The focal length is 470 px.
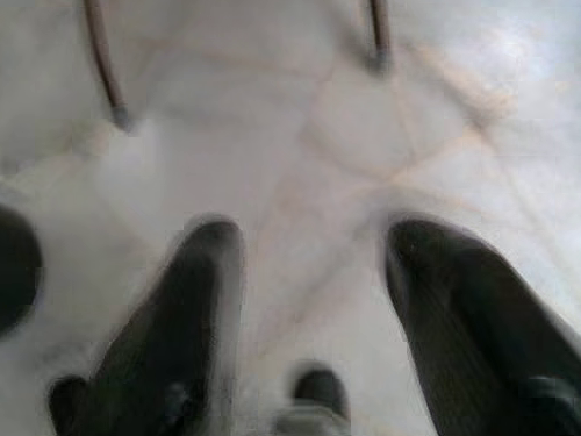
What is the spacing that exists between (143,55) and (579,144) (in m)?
0.702

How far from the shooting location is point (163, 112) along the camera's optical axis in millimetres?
790

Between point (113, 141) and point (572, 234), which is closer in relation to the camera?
point (572, 234)

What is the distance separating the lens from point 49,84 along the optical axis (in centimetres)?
80.9

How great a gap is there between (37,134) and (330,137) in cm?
52.0

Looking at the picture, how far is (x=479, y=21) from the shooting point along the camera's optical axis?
70.2 centimetres

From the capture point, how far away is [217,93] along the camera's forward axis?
2.565 feet

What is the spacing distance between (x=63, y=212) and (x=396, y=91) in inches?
22.87

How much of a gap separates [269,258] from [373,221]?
0.524 feet

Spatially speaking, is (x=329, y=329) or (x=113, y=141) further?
(x=113, y=141)

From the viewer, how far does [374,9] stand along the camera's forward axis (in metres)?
0.665

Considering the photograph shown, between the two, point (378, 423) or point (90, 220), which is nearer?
point (378, 423)

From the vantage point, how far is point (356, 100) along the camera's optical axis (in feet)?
2.327

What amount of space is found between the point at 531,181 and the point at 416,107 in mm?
187

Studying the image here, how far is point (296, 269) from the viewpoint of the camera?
0.681 meters

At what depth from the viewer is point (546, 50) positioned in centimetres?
69.0

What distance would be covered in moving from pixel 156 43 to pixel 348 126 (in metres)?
0.388

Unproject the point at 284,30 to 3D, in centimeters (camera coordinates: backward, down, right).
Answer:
(-77.8, -31.4, -1.2)

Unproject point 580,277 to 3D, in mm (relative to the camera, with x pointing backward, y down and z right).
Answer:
(-645, 78, 380)

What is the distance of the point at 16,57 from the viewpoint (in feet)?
2.679

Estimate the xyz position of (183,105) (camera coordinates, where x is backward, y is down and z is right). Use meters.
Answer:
(-0.789, -0.194, -0.186)
